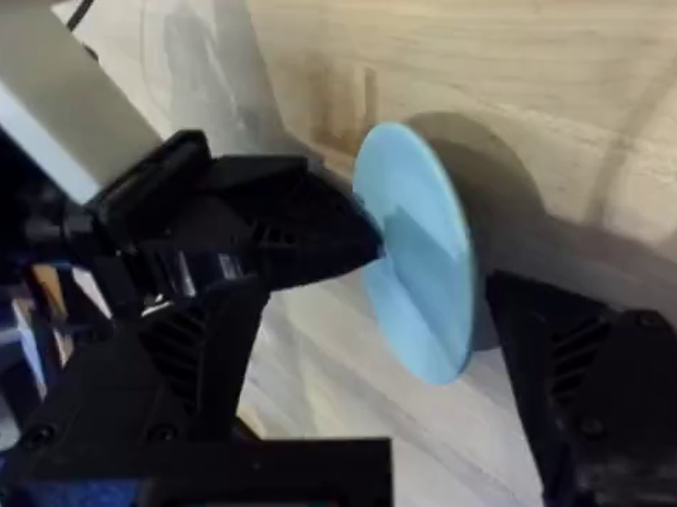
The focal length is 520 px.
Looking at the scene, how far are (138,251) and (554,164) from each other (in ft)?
0.60

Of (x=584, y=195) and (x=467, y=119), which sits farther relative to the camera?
(x=467, y=119)

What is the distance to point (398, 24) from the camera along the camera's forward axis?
22.1cm

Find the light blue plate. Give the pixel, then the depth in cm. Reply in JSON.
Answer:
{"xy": [416, 247], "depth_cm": 22.1}

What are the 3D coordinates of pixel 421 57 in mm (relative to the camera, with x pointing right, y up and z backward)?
(35, 84, -217)

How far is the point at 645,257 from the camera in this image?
172 mm

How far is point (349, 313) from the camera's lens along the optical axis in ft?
1.02

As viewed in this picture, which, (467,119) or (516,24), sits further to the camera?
(467,119)

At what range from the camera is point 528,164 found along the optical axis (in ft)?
0.64

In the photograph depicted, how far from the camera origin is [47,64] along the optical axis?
0.788 feet

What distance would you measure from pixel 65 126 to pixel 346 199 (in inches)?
5.23

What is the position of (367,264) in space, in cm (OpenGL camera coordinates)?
(1.6, -0.6, -27.4)

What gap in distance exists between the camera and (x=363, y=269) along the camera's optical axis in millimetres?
281

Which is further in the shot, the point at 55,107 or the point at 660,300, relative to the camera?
the point at 55,107

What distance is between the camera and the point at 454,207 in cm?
17.6

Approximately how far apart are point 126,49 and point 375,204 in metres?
0.30

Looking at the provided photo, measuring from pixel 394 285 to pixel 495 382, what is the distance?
6.6 centimetres

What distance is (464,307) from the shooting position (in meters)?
0.18
